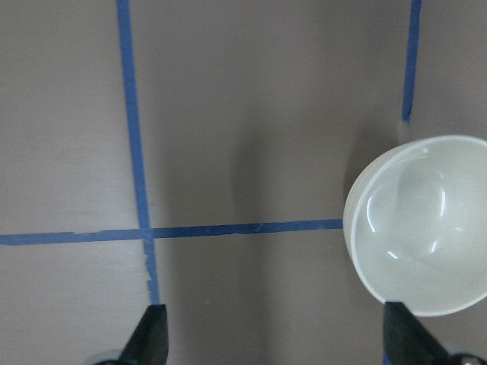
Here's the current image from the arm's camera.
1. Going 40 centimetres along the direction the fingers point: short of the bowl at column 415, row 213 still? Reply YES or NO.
NO
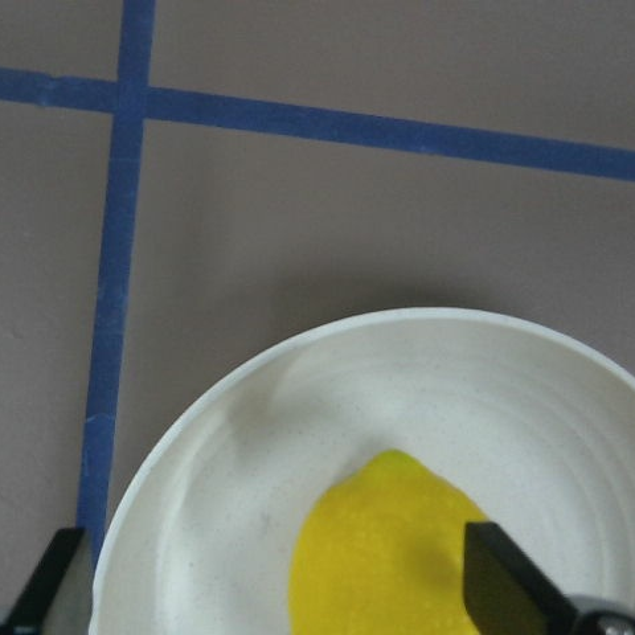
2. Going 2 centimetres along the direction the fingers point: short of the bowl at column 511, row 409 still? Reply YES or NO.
YES
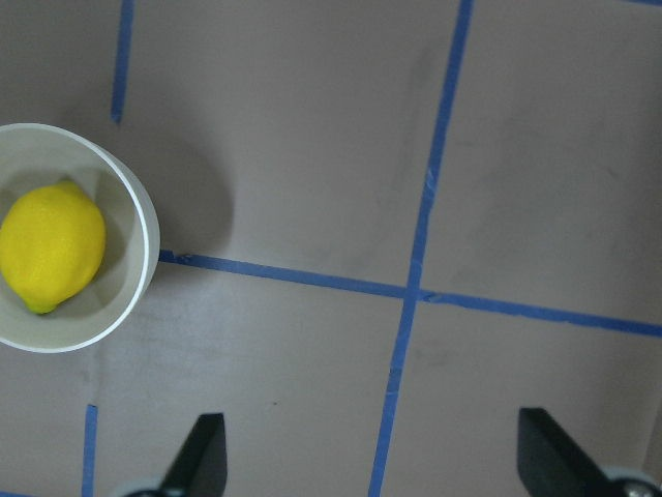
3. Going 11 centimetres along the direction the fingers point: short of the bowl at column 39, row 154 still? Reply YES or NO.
YES
